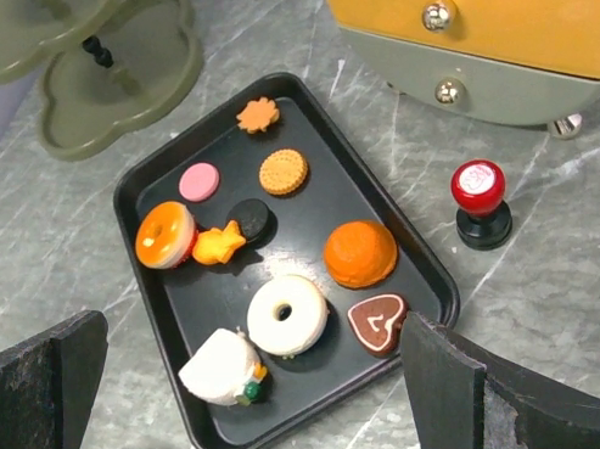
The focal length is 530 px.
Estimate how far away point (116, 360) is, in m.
0.515
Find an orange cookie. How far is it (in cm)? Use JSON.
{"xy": [282, 170], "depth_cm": 51.5}
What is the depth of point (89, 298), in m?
0.564
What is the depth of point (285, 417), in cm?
42.3
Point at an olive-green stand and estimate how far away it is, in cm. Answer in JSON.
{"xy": [113, 44], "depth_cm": 73.0}
